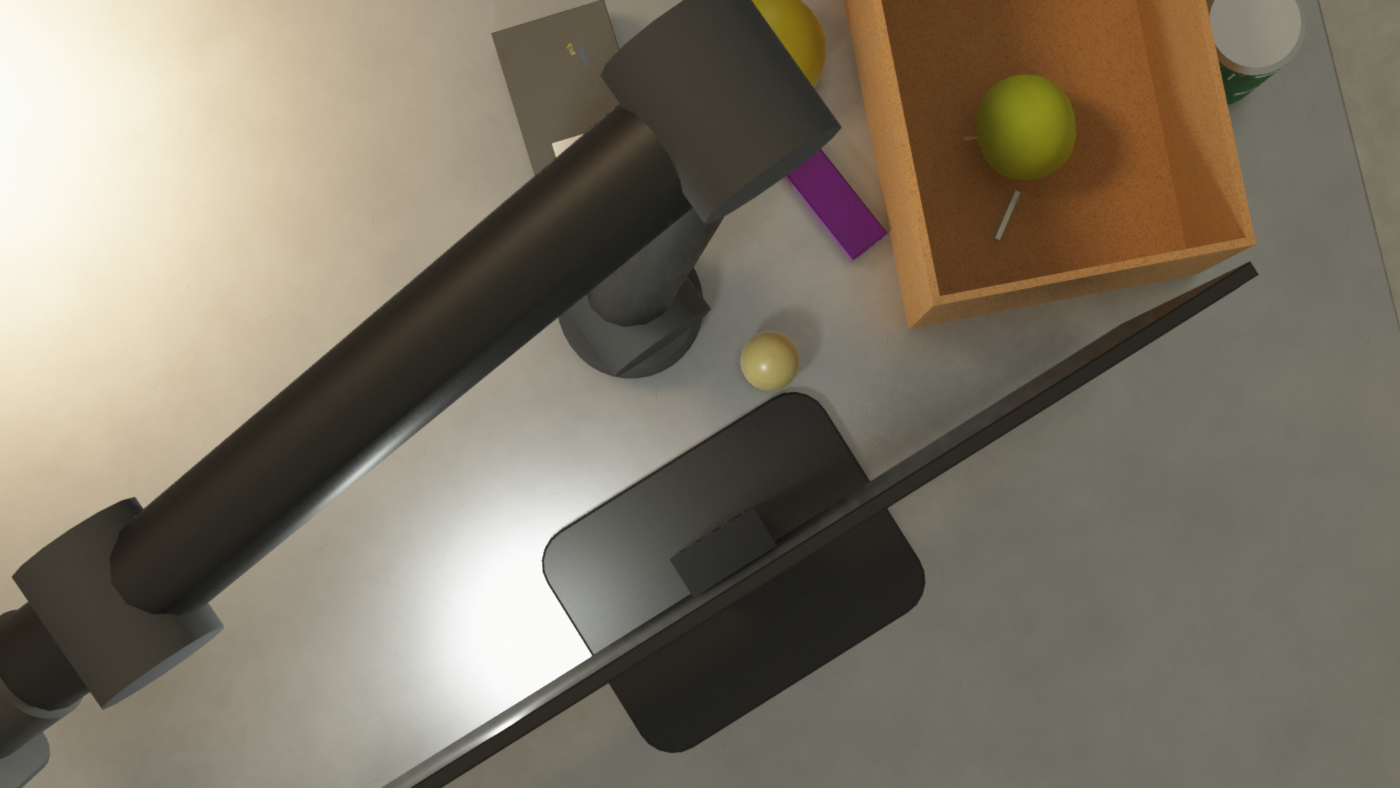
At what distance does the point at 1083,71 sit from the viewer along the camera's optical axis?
1648 millimetres

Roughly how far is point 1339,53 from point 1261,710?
3.477 feet

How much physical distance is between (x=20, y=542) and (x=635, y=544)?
41.4 centimetres

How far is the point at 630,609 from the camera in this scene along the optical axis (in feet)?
5.32

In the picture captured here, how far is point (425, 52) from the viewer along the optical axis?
1.65 meters

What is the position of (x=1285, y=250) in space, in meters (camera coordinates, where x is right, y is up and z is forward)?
(0.397, 0.097, 1.645)

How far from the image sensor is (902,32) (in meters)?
1.65

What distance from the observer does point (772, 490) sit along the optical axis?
63.98 inches

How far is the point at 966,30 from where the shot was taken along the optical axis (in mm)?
1650

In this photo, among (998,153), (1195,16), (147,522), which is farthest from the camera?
(998,153)

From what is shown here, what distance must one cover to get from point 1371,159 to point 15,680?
165.6cm

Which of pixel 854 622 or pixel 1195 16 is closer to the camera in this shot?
pixel 1195 16

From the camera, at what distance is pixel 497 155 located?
5.406ft

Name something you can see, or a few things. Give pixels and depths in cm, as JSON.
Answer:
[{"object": "monitor", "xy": [790, 613], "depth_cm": 162.1}]

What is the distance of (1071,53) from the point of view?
5.410ft

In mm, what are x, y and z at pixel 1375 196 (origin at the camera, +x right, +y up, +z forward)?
(689, 201, 2474)

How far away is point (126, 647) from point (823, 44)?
649 millimetres

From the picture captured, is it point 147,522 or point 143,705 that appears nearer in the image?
point 147,522
